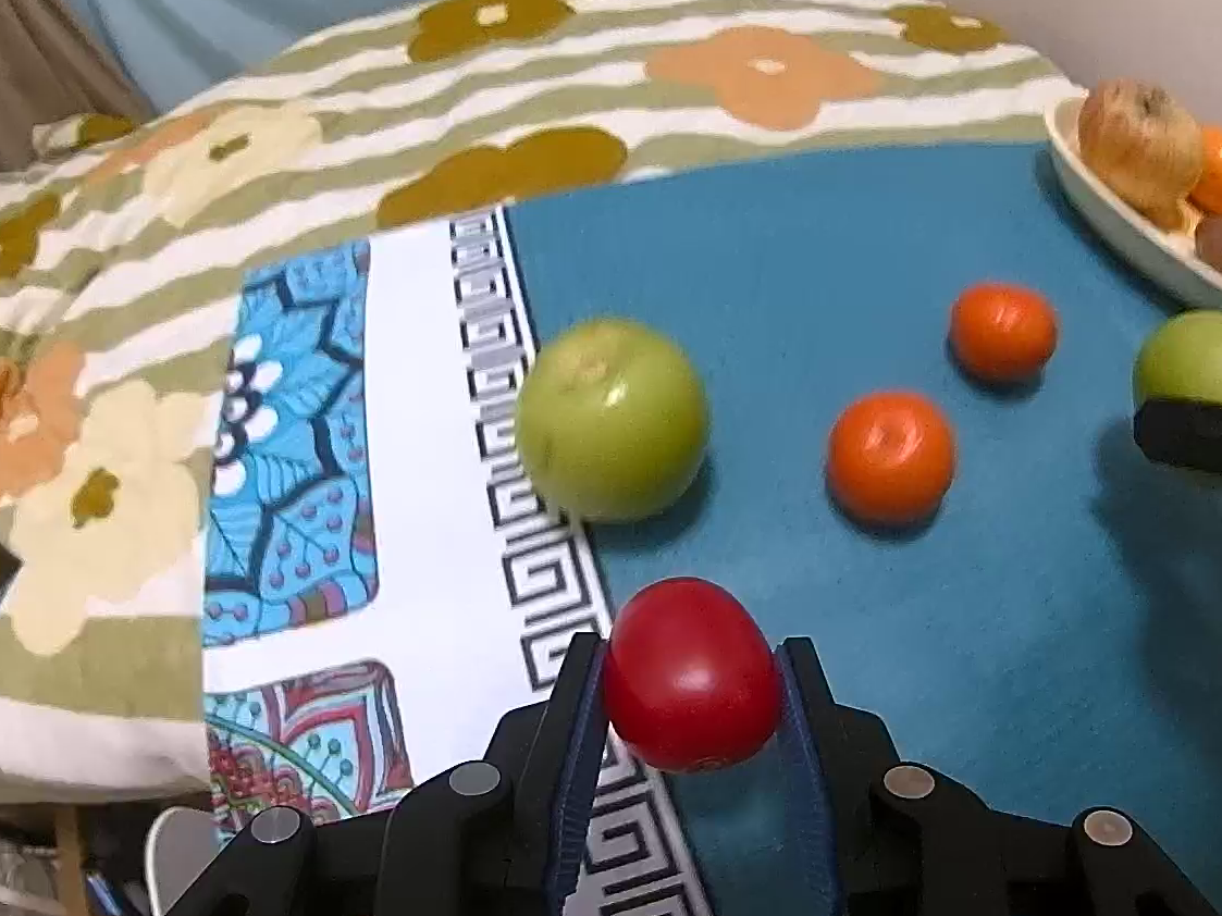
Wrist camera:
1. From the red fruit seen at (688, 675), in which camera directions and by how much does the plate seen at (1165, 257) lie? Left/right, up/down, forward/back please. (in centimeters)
20.4 right / 12.7 up / 12.2 forward
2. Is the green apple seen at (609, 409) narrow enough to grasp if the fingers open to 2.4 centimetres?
no
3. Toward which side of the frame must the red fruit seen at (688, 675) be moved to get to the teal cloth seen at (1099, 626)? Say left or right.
right
